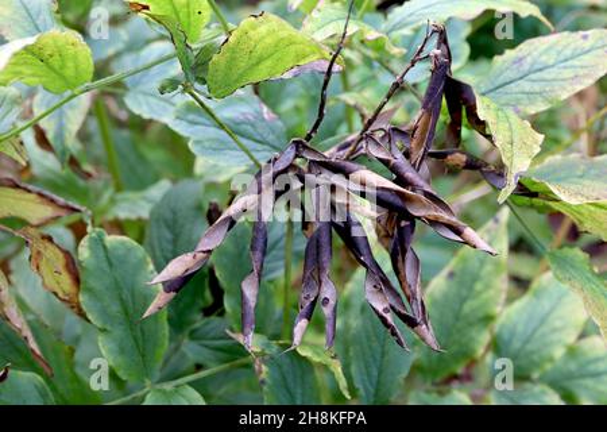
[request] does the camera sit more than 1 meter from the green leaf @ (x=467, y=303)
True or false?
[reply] False.
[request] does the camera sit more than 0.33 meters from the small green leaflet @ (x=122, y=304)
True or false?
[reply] True.
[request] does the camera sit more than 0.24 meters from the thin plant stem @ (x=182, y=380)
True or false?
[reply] True.
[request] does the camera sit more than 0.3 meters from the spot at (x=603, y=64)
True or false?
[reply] True.
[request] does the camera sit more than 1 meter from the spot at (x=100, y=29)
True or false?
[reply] False.
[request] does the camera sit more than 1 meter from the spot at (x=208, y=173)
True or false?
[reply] False.
